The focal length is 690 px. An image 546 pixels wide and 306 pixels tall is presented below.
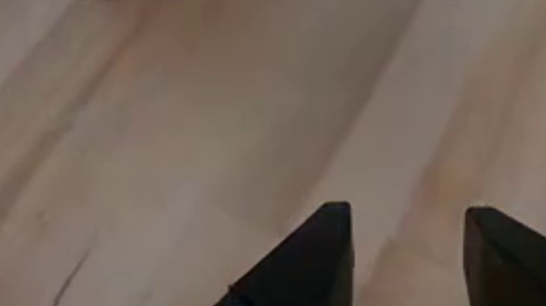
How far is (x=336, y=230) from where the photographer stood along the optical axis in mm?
94

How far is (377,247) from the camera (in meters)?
0.170

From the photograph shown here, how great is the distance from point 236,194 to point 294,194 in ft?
0.048

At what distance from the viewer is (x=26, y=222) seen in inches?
7.05

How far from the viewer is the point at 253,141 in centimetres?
18.5

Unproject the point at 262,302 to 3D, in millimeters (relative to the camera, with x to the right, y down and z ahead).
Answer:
(-1, 15, 73)

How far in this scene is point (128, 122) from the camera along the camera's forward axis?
0.623 ft

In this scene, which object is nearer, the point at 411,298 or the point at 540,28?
the point at 411,298

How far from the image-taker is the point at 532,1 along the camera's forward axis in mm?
201

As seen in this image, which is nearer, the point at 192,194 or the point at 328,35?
the point at 192,194

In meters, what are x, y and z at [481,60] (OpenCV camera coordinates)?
(0.060, -0.027, 0.193)

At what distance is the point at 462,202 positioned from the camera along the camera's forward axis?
17.4 centimetres

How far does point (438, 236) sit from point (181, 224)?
6.4 cm

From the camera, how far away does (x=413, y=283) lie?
0.165 metres

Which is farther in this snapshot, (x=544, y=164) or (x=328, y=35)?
(x=328, y=35)

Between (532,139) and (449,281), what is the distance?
4.7 cm

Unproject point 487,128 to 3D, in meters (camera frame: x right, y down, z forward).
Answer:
(0.059, -0.007, 0.183)

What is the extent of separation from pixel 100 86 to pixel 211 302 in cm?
7.0

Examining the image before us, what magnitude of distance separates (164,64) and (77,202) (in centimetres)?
4.5

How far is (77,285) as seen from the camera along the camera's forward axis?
0.560 ft

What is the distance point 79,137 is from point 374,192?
80mm
